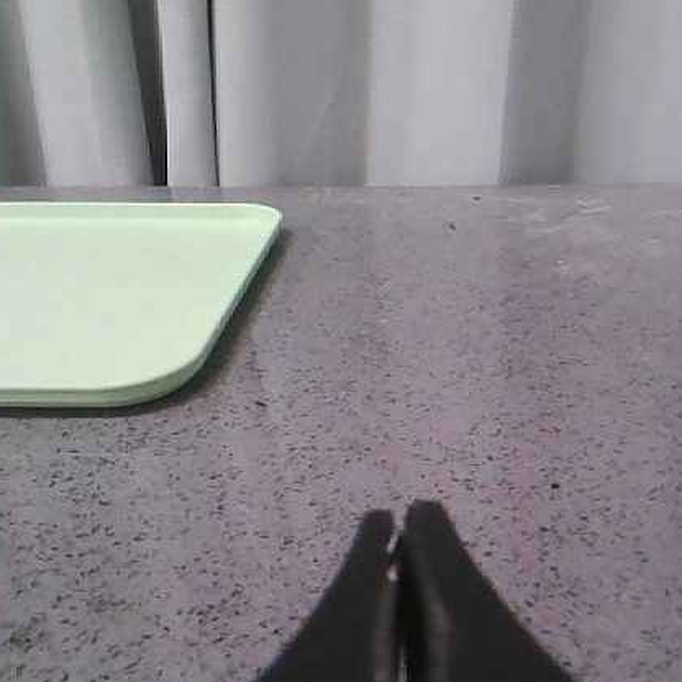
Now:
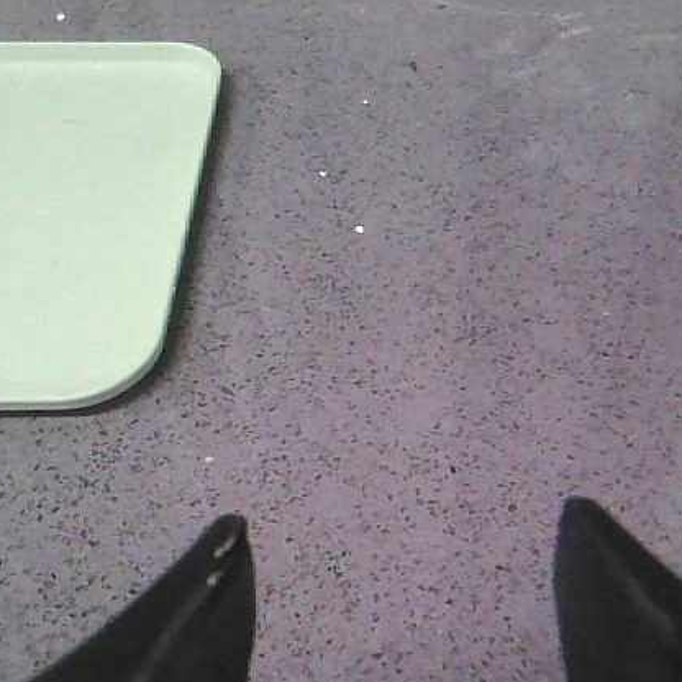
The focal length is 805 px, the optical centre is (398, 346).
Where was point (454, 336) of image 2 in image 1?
[491, 372]
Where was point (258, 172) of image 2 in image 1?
[306, 279]
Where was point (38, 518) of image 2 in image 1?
[50, 485]
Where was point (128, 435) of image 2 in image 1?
[156, 430]
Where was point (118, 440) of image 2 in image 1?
[145, 433]
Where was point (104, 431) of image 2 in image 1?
[132, 428]
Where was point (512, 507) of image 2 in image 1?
[555, 485]
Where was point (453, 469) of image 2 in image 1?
[490, 458]
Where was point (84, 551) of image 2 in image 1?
[92, 509]
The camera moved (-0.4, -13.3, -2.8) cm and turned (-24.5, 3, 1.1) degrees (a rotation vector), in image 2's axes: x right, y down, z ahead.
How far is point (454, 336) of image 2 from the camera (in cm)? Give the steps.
In image 1: (491, 372)
Lens distortion: small
With the camera's turn undone = (491, 372) rotated by (24.5, -3, -1.1) degrees = (451, 9)
Parallax in y = 9 − 336 = -327 px
Pixels from centre = 9 − 346 = -337 px
Depth = (focal length × move down − pixels from centre × move ahead) ÷ parallax = (805 × (-13.3) − (-337) × (-2.8)) ÷ (-327) = (-10706.5 − 943.6) ÷ (-327) = -11650.1 ÷ (-327) = 35.6 cm
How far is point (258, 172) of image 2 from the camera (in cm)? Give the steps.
In image 1: (306, 279)
Lens distortion: small
With the camera's turn undone = (306, 279) rotated by (24.5, -3, -1.1) degrees = (241, -105)
Parallax in y = -105 − 172 = -277 px
Pixels from centre = -105 − 346 = -451 px
Depth = (focal length × move down − pixels from centre × move ahead) ÷ parallax = (805 × (-13.3) − (-451) × (-2.8)) ÷ (-277) = (-10706.5 − 1262.8) ÷ (-277) = -11969.3 ÷ (-277) = 43.2 cm
